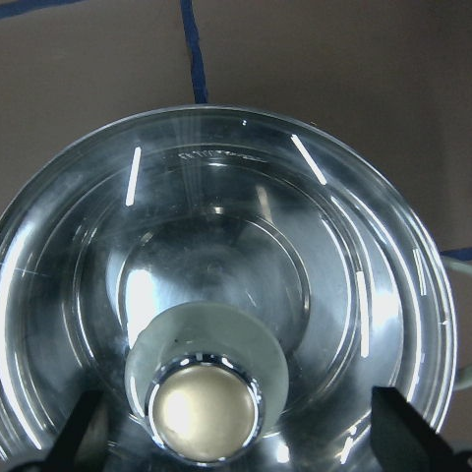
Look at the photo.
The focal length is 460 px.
| lens-to-lid at pixel (244, 210) distance | 31 centimeters |
| the lid at pixel (244, 210) horizontal side vs hand | Right |
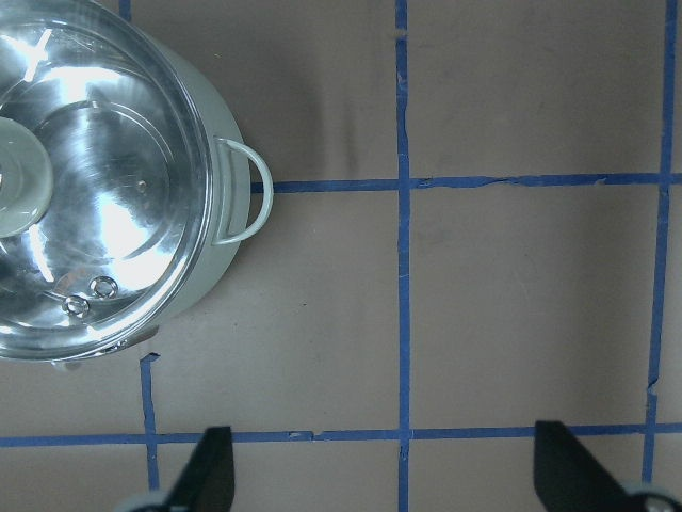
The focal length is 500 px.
| lens-to-pot handle distance | 33 centimeters |
| the lid at pixel (104, 173) horizontal side vs hand | Left |
